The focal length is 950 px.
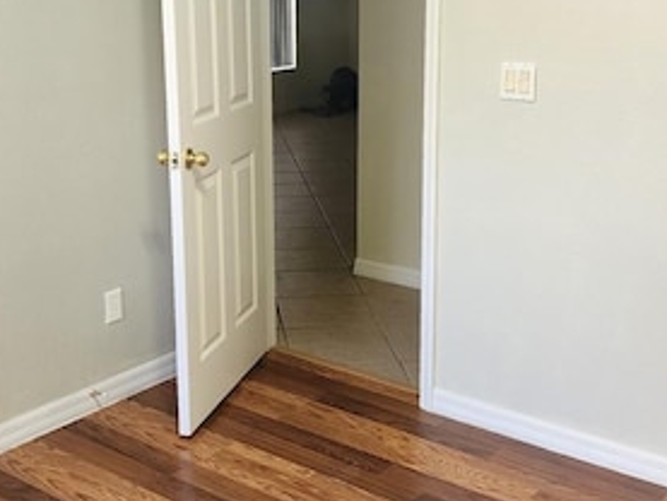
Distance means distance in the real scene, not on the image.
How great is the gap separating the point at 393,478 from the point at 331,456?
0.22 metres

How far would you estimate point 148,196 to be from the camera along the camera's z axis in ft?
10.6

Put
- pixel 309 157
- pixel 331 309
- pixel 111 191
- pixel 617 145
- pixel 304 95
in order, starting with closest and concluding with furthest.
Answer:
1. pixel 617 145
2. pixel 111 191
3. pixel 331 309
4. pixel 309 157
5. pixel 304 95

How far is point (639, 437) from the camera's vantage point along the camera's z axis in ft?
9.17

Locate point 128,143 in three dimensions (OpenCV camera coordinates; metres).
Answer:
(-0.68, -0.36, 3.13)

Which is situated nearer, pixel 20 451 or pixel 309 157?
pixel 20 451

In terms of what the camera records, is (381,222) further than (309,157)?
No

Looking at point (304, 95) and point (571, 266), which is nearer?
point (571, 266)

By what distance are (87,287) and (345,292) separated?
1.53 m

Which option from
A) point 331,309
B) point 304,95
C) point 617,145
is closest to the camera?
point 617,145

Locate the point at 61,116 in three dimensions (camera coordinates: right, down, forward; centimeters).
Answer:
(-84, -41, 289)

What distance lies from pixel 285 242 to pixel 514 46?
8.55 feet

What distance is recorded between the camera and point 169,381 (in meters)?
3.44

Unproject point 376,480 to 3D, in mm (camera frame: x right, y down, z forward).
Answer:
(123, 658, 2774)

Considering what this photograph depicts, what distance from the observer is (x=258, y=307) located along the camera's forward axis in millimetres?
3539

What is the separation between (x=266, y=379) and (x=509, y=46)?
1476 millimetres

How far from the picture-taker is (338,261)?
15.8 ft

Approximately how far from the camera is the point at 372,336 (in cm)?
385

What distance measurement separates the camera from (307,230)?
213 inches

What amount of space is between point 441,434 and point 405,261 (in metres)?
1.51

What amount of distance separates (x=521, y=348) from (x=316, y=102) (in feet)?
22.7

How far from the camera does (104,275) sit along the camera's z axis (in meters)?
3.15

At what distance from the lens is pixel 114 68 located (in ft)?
9.91
